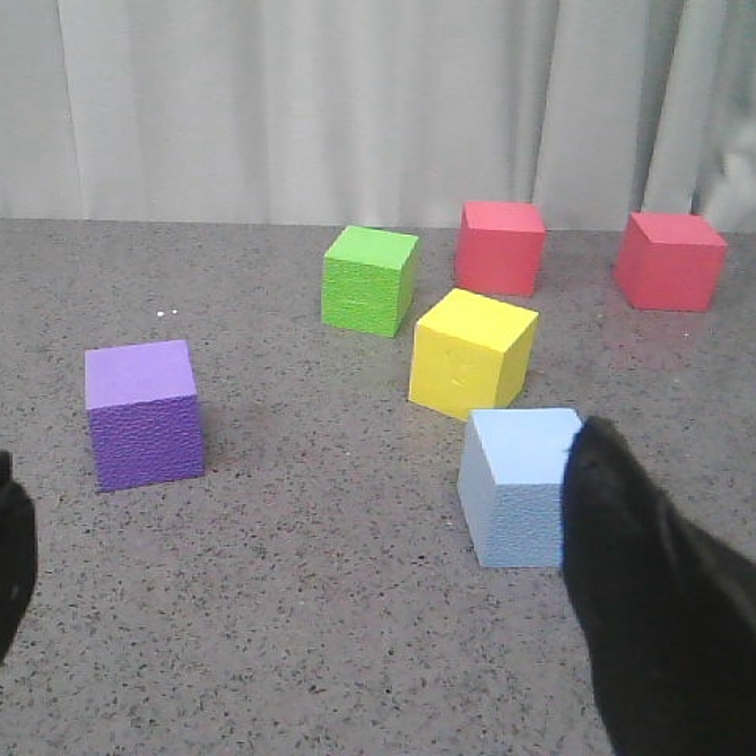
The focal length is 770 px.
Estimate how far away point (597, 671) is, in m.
0.093
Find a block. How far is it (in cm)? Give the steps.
Position in the image: (144, 410)
Edges: (133, 345), (154, 482)
Apparent size = √((154 - 133)² + (482 - 345)²) = 139 px
Physical size ≈ 8.2 cm
Distance = focal length × physical size / apparent size = 770 × 8.2 / 139 = 45.4 cm
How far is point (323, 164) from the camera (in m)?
0.737
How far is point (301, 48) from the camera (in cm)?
67.9
